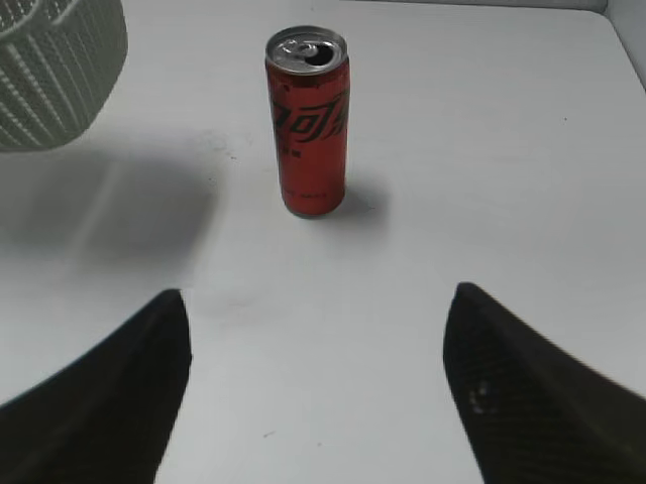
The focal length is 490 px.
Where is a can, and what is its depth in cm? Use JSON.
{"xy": [308, 120], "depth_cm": 32.5}
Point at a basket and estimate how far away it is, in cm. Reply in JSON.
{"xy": [56, 71], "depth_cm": 27.6}
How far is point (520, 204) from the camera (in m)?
0.415
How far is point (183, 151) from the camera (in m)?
0.457
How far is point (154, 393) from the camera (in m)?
0.096
